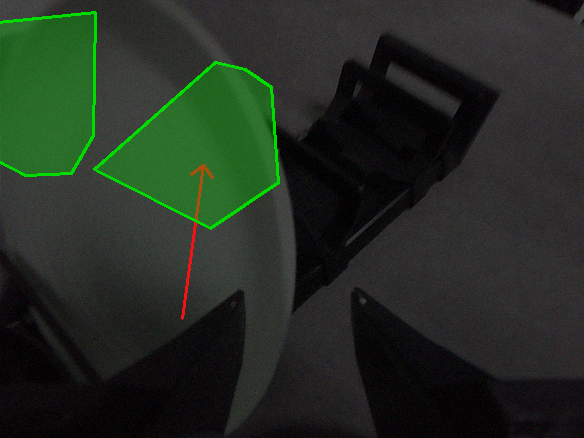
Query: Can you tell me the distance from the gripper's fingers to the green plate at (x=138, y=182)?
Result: 11.3 cm
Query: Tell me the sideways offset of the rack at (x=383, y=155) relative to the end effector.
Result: 7.4 cm to the right
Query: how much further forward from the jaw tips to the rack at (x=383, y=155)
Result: 24.3 cm
